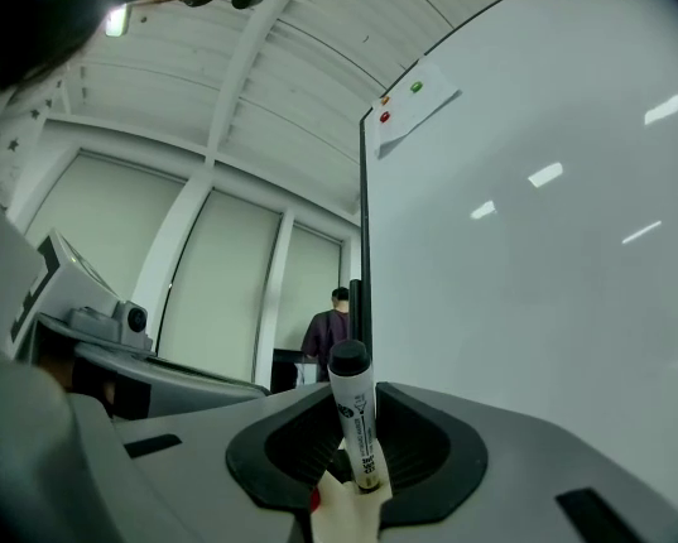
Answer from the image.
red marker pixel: No red marker in view
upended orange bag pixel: Not in frame
